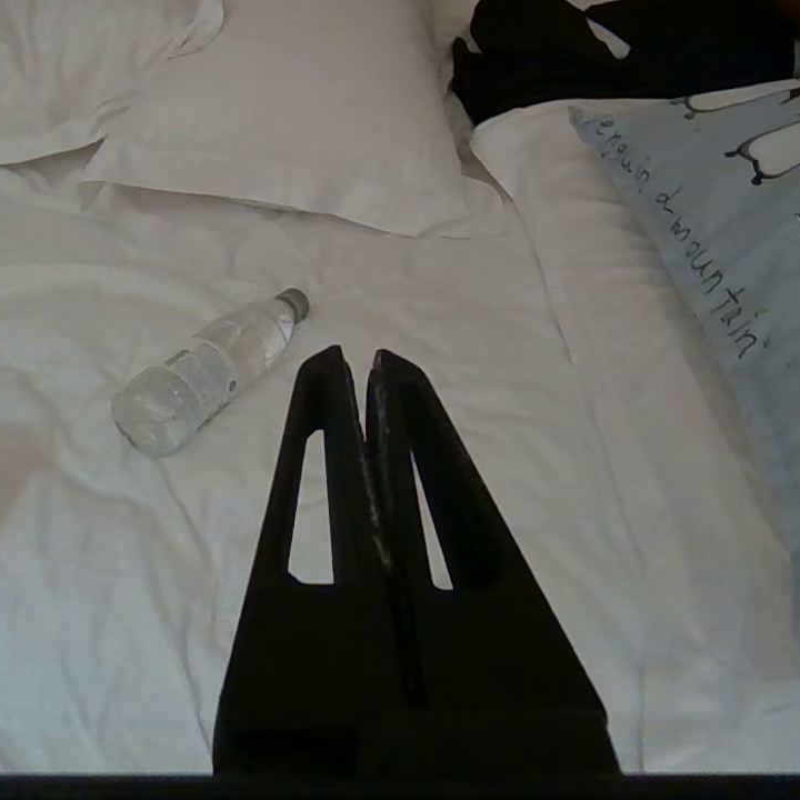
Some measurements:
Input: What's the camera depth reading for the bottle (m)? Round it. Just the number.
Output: 0.57
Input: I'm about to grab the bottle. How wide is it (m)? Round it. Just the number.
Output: 0.06
